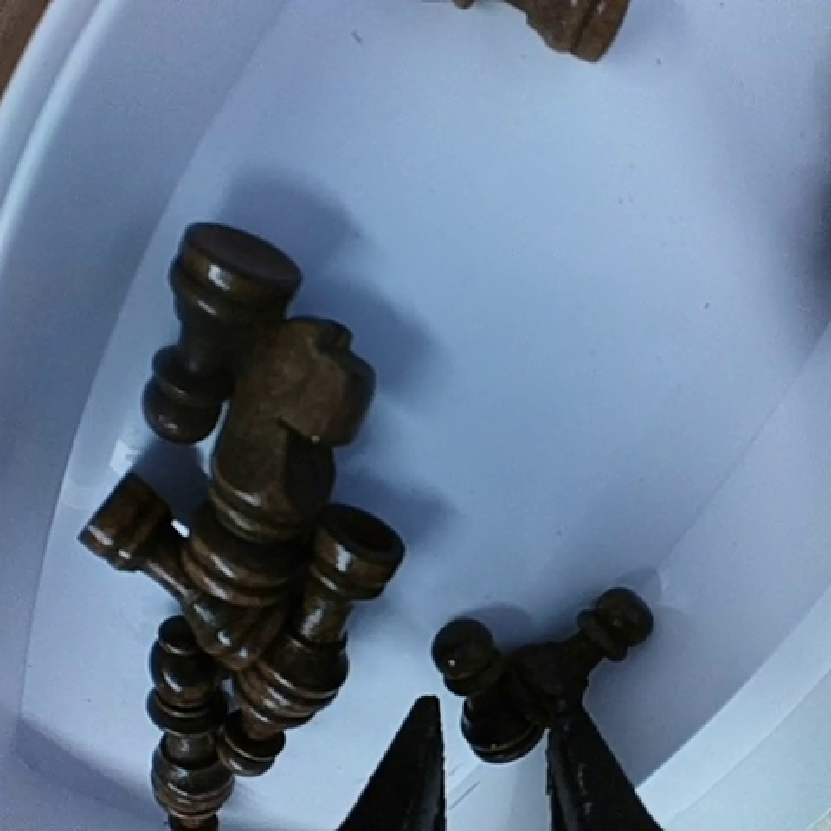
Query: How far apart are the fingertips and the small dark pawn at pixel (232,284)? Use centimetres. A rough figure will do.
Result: approx. 8 centimetres
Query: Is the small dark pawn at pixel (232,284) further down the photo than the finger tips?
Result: no
